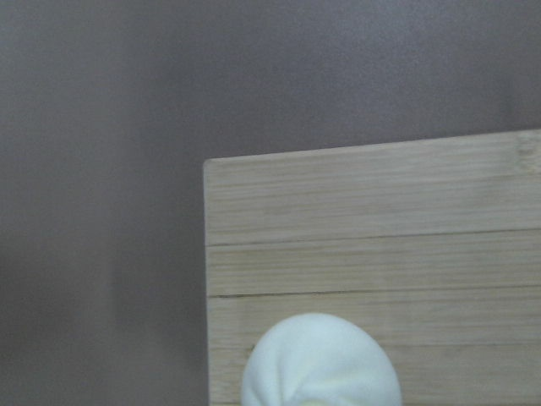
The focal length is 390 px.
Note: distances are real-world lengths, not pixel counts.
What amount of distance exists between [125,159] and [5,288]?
0.097 m

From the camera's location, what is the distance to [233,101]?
8.15 inches

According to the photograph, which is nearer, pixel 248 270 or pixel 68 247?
pixel 248 270

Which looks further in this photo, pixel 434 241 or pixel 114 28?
pixel 114 28

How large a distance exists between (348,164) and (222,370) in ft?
0.354

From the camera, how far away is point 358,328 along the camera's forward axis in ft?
0.546

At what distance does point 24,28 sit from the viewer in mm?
233

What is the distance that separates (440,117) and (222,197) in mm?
112

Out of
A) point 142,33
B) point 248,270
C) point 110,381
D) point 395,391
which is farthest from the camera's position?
point 142,33

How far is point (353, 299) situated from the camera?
0.555 ft

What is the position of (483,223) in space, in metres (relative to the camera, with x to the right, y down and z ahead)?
(0.089, 0.009, 0.164)

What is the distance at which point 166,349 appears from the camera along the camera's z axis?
0.641 ft

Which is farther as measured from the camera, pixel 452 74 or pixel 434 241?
pixel 452 74

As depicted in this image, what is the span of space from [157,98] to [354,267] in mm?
138

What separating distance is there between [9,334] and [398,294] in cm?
20.2

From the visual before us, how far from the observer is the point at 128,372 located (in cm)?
19.7

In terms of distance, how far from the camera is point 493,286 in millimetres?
161

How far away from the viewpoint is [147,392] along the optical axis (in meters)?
0.194

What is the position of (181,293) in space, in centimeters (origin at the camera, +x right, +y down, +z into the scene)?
(-4.6, 4.7, 19.8)

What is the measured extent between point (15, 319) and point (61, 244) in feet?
0.154

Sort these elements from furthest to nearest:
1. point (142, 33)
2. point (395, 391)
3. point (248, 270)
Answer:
point (142, 33) → point (248, 270) → point (395, 391)

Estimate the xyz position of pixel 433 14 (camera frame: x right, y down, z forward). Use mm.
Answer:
(81, -94, 197)

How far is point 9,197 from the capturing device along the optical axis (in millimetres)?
221
